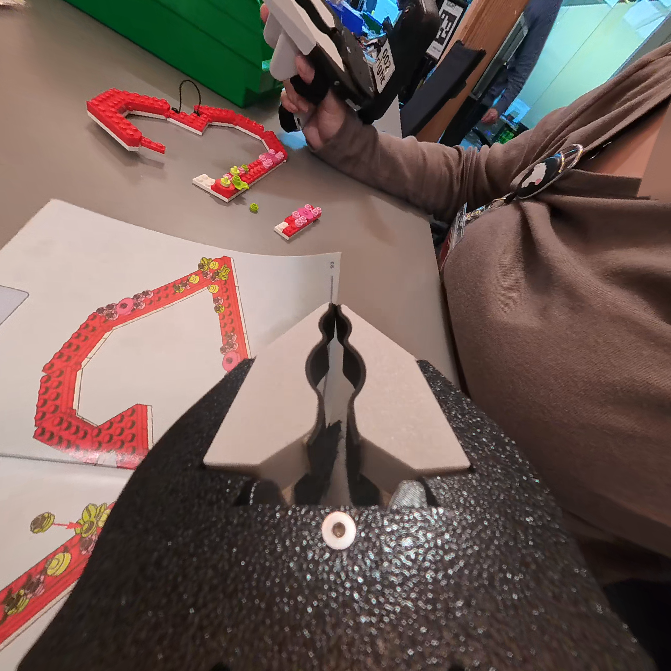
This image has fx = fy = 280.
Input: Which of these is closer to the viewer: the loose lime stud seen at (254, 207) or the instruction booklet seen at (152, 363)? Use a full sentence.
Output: Of the loose lime stud seen at (254, 207) and the instruction booklet seen at (152, 363), nearest the camera position is the instruction booklet.
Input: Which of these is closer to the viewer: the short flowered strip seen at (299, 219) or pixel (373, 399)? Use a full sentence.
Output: Of the short flowered strip seen at (299, 219) and pixel (373, 399), nearest the camera position is pixel (373, 399).
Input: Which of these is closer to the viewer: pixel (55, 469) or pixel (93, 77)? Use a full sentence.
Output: Of pixel (55, 469) and pixel (93, 77), nearest the camera position is pixel (55, 469).
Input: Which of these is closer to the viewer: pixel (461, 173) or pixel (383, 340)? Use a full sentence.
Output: Of pixel (461, 173) and pixel (383, 340), nearest the camera position is pixel (383, 340).
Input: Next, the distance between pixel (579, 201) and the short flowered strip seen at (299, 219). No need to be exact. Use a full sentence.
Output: The straight-line distance between pixel (579, 201) and the short flowered strip seen at (299, 219) is 233 mm.
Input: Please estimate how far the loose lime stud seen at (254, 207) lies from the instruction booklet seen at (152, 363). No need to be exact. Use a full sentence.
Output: In the real scene, the loose lime stud seen at (254, 207) and the instruction booklet seen at (152, 363) are separated by 170 mm, point to point.
